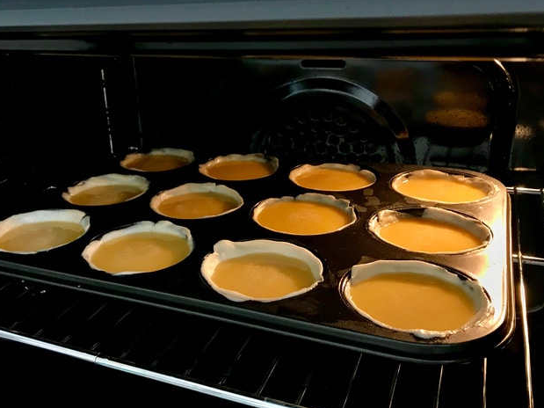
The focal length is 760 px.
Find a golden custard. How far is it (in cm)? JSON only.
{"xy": [414, 302], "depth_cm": 42.3}
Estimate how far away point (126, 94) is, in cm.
60.6
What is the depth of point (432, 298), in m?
0.422
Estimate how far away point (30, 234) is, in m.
0.508
